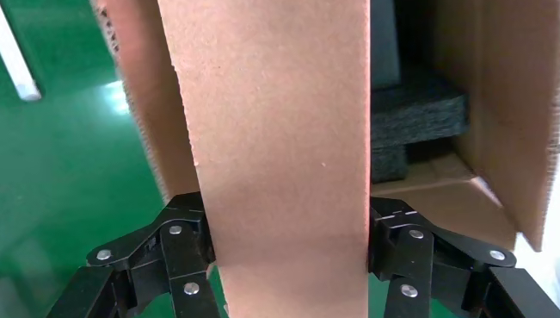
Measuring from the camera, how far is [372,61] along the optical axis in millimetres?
473

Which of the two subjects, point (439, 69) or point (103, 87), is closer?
point (439, 69)

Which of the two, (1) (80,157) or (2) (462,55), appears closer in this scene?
(2) (462,55)

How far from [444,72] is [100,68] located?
1.28 metres

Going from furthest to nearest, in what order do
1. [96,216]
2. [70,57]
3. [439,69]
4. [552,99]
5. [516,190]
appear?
[96,216]
[70,57]
[439,69]
[516,190]
[552,99]

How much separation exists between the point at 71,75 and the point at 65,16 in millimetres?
214

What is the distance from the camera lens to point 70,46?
4.399 ft

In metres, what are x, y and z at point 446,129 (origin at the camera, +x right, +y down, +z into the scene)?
(0.172, -0.030, 0.404)

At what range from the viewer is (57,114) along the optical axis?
147.5cm

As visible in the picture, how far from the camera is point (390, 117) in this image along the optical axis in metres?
0.40

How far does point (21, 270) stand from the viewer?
1.94 meters

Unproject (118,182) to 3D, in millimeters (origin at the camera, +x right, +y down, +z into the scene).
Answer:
(-716, 102, 1601)

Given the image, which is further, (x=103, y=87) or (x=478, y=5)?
(x=103, y=87)

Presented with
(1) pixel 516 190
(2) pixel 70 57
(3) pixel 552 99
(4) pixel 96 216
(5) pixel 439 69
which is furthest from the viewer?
(4) pixel 96 216

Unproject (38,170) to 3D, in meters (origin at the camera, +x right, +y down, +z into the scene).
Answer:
(-1.104, 0.050, 1.621)

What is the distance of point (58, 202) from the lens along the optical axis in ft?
5.56

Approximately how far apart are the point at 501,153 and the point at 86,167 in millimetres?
1621

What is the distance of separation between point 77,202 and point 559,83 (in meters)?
1.83

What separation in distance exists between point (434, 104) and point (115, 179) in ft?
4.91

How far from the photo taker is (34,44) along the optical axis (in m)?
1.35

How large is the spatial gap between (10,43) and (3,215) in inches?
36.31

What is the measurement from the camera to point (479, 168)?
0.41 meters

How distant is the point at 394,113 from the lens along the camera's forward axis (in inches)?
15.91
